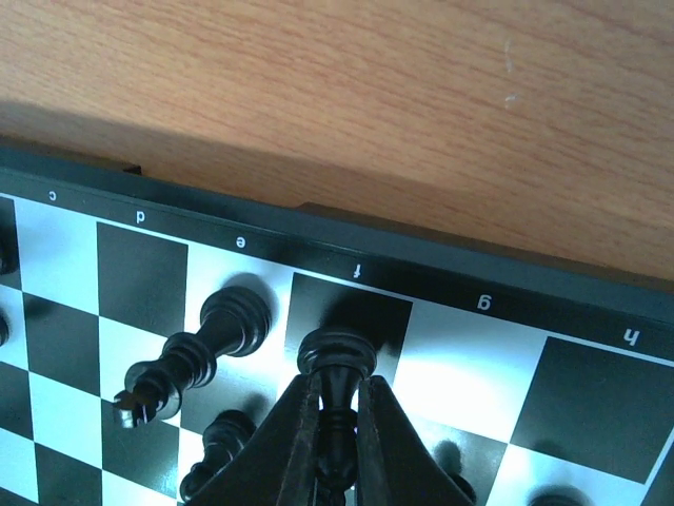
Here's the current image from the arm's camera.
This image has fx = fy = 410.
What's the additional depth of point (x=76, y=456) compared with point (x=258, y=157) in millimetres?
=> roughly 32 mm
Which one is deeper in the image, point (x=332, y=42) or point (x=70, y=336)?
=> point (x=70, y=336)
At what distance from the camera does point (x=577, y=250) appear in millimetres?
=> roughly 104 mm
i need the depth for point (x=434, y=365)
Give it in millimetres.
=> roughly 104 mm
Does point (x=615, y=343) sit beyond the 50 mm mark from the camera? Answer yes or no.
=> yes
